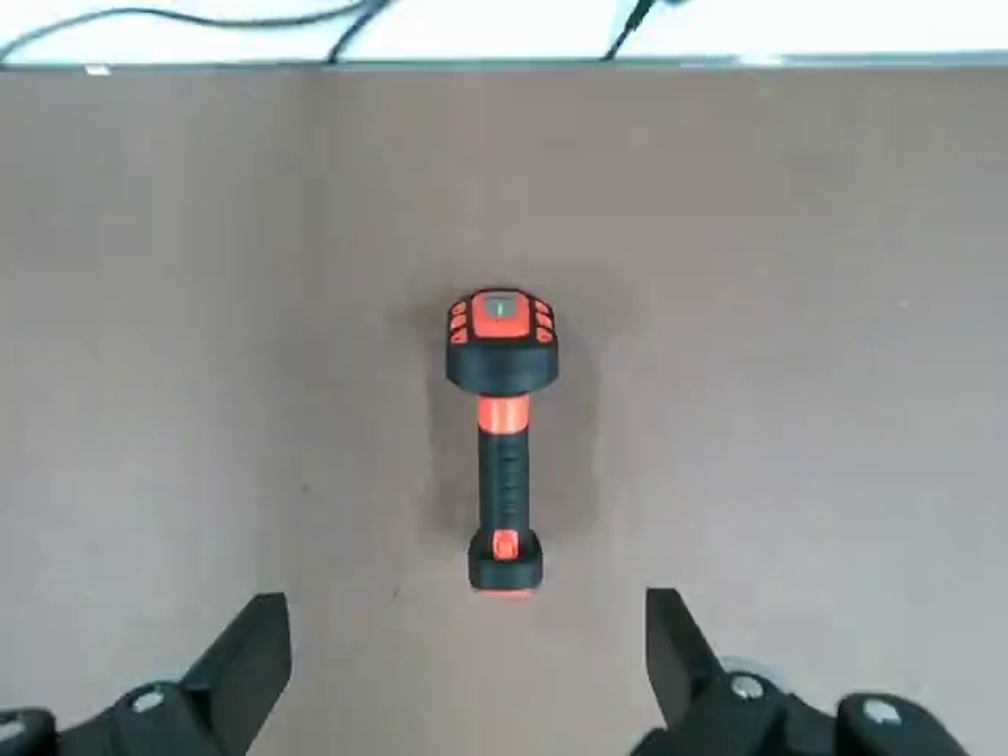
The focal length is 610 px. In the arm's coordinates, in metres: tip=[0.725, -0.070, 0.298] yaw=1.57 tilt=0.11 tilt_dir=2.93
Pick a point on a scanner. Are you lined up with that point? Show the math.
Scanner: pixel (501, 433)
Where the gripper would land: (486, 465)
Offset right in the picture ≈ 0.010 m
Offset up in the picture ≈ 0.020 m
Picture right, in the arm's axes = (cos(yaw), sin(yaw)) = (cos(1.57), sin(1.57)) = (0.001, 1.000)
Picture up, in the arm's axes = (-sin(yaw), cos(yaw)) = (-1.000, 0.001)
Move = offset right · picture right + offset up · picture up = 0.010 · (0.001, 1.000) + 0.020 · (-1.000, 0.001) = (-0.020, 0.010) m
Target = tip + move = (0.725, -0.070) + (-0.020, 0.010) = (0.705, -0.060) m
Length of the move = √((-0.020)² + 0.010²) = 0.022 m
Lined up (within 0.02 m)? 0.022 ≥ 0.02, so no
